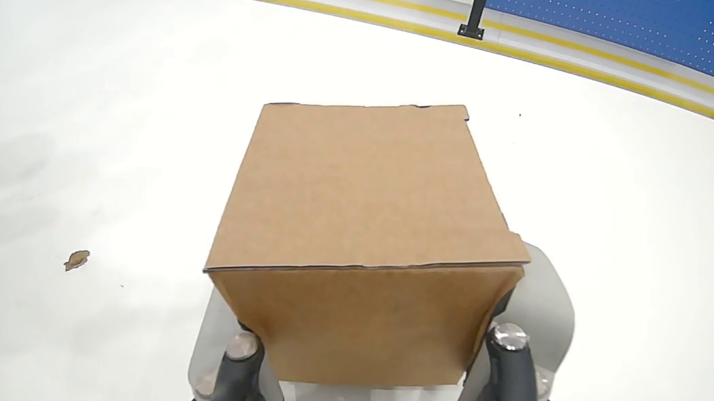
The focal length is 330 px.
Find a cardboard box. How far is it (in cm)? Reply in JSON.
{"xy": [366, 249], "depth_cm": 8.2}
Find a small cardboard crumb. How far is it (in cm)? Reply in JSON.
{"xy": [78, 257], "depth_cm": 18.2}
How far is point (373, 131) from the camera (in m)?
0.117
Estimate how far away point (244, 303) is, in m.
0.086
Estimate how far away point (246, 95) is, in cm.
27.1
